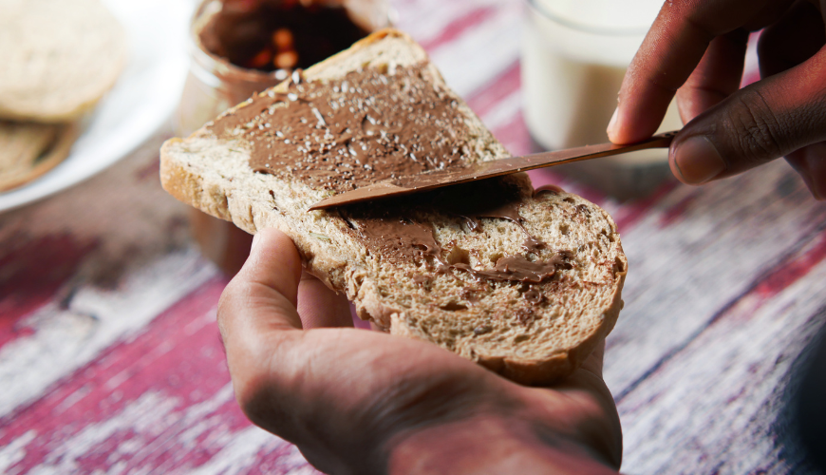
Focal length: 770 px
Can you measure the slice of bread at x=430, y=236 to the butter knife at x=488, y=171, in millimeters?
About 24 millimeters, straight-line.
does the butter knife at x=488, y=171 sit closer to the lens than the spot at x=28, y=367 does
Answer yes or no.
yes
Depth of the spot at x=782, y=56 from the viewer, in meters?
The depth is 0.271 meters.
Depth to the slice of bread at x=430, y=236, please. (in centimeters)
Its depth is about 21.3 centimeters.
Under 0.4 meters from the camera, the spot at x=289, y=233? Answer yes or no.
yes
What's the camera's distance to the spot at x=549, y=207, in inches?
Close to 9.0 inches.
